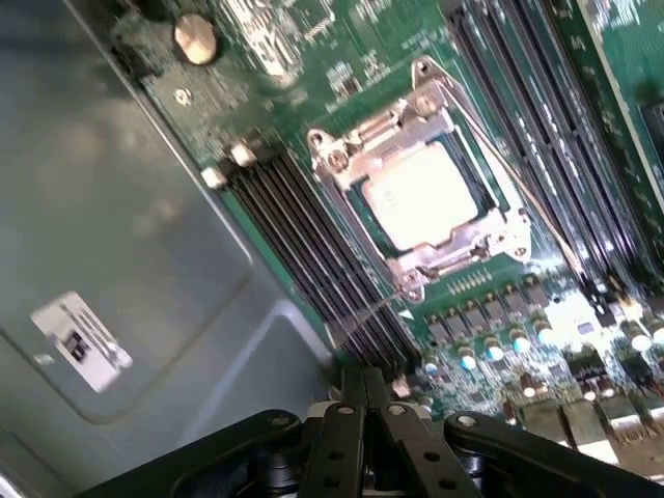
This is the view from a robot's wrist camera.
1. Quick check: width of the cpu @ (420,198)? Answer in centimeters.
roughly 4.2 cm
2. Straight-line distance, the cpu @ (420,198) to the metal-framed socket @ (415,176)? Answer in centimeters.
roughly 1.0 cm
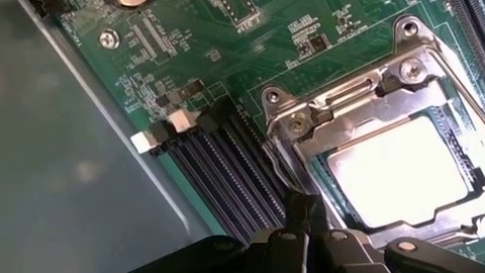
3. Straight-line distance, the cpu @ (400,171) to the metal-framed socket @ (410,75)? Answer in centimeters.
roughly 3.8 cm
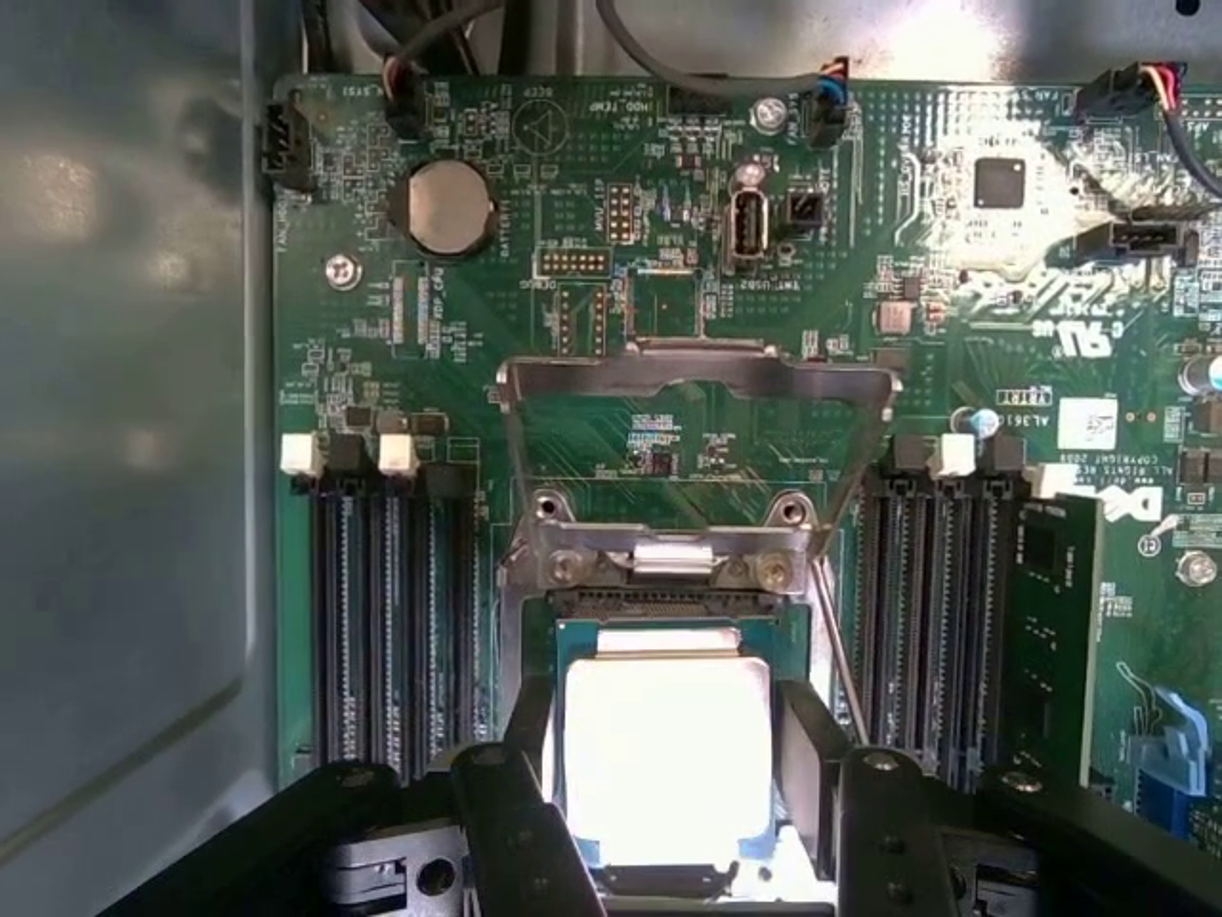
4. Straight-line distance, the cpu @ (669,763) to the green motherboard @ (478,325)? Answer in centimeters.
roughly 10.1 cm
